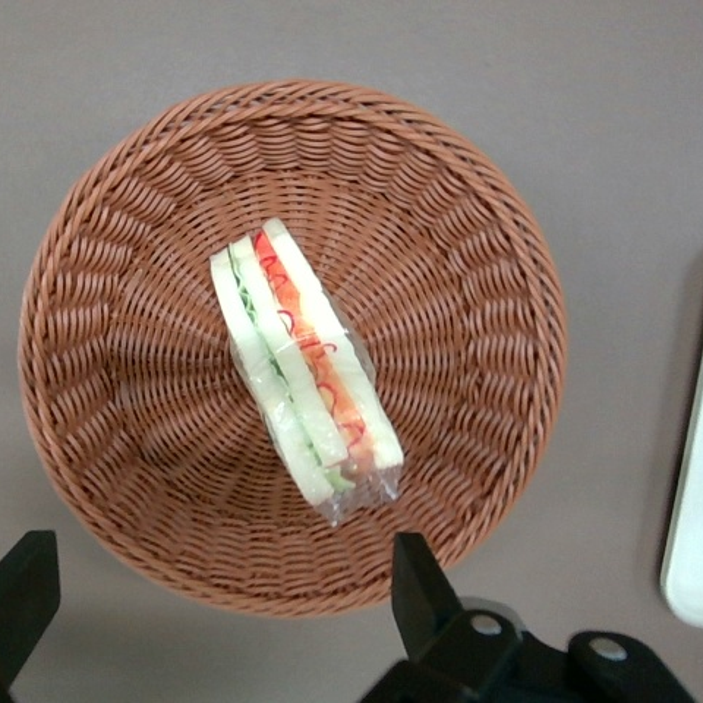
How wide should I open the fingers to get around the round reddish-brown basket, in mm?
289
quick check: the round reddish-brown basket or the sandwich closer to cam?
sandwich
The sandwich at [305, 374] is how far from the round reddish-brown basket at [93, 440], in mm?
148
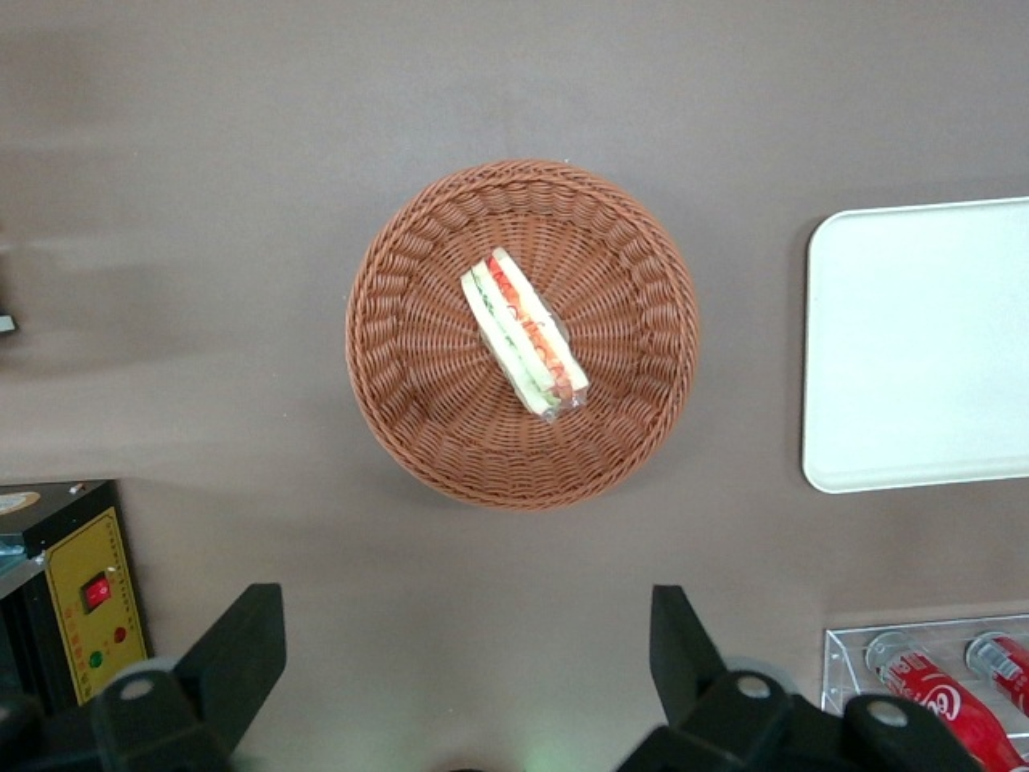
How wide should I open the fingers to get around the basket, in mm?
290
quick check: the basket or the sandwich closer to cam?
sandwich
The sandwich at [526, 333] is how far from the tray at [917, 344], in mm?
383
